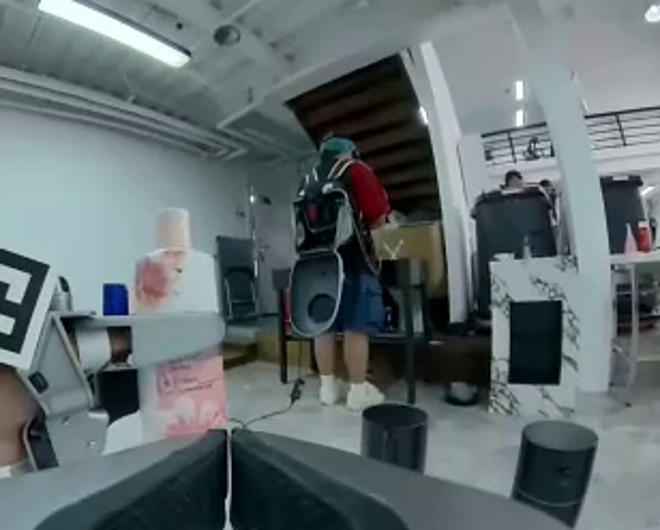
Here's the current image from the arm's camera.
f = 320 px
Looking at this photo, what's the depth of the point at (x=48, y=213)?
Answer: The distance from the camera to the point at (x=48, y=213) is 212.9 centimetres.
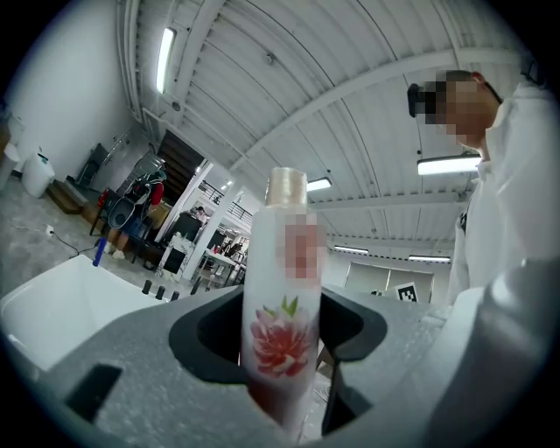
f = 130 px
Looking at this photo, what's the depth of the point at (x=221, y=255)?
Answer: The distance from the camera to the point at (x=221, y=255) is 302.6 centimetres.
